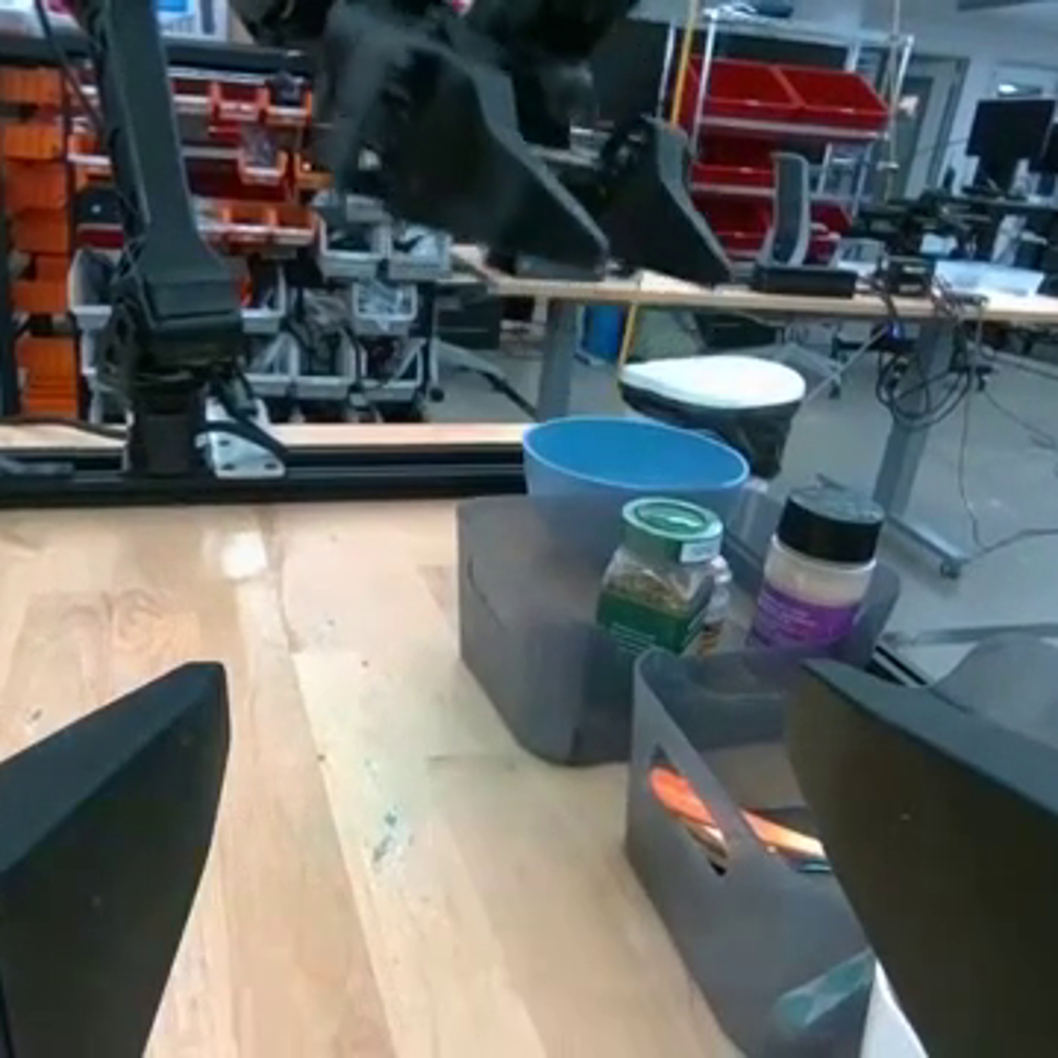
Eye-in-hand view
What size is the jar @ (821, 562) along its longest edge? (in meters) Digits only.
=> 0.075
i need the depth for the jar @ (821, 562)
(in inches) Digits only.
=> 17.2
